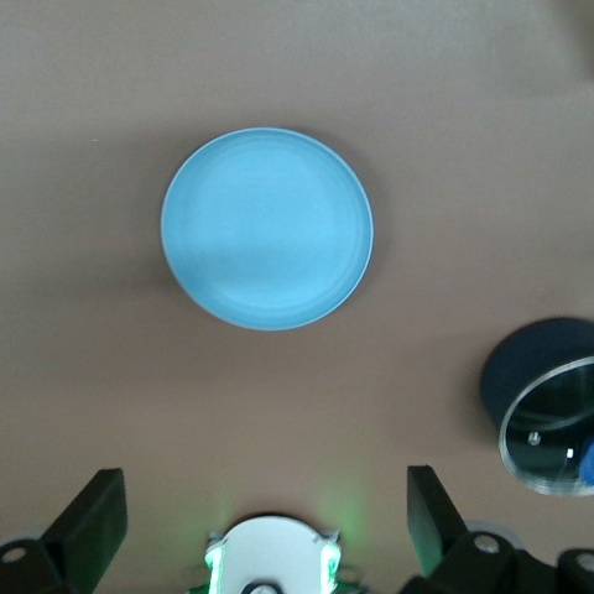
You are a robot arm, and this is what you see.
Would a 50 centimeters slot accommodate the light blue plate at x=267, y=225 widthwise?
Yes.
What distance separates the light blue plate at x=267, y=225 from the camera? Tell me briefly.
From the lens, the light blue plate at x=267, y=225 is about 46.7 centimeters away.
